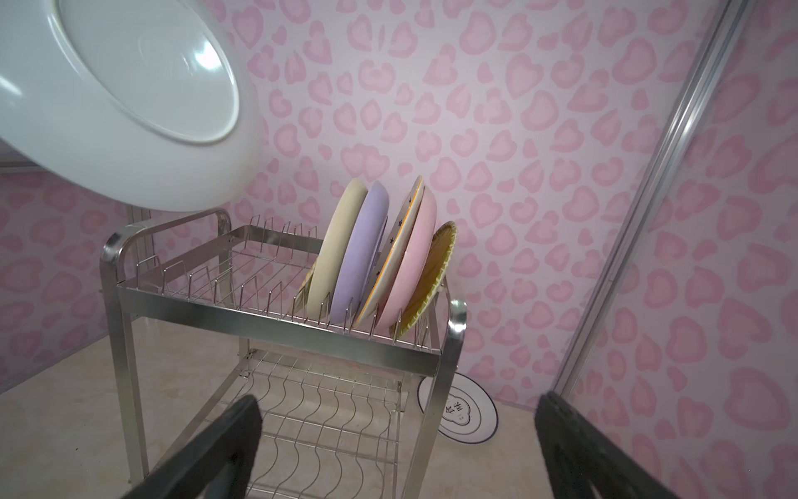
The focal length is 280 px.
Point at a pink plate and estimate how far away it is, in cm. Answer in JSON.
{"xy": [414, 258], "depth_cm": 30.1}
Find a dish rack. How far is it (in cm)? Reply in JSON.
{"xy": [322, 453], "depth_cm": 54.0}
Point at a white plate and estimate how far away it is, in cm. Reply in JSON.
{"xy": [129, 104], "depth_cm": 16.9}
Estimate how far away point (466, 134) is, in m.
0.62
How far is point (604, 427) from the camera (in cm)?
58.2
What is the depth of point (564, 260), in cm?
64.8
